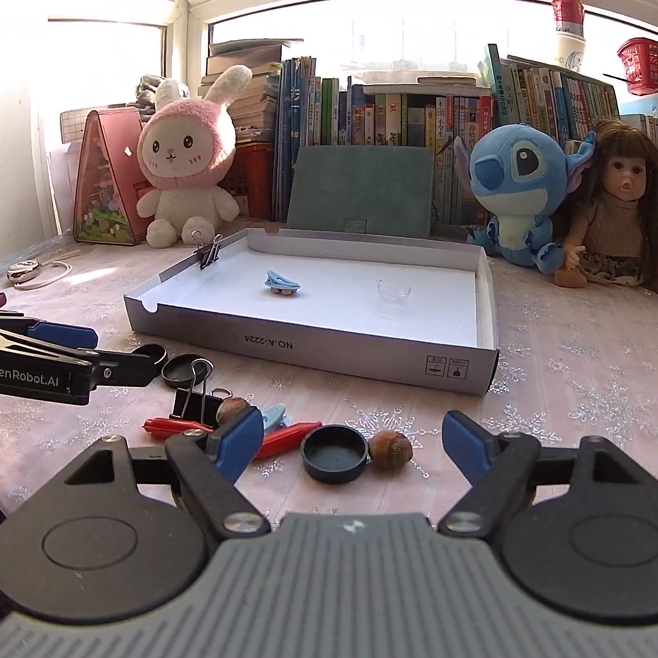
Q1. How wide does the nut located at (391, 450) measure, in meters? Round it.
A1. ~0.02 meters

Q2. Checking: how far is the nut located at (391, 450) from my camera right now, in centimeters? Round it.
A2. ~18 centimeters

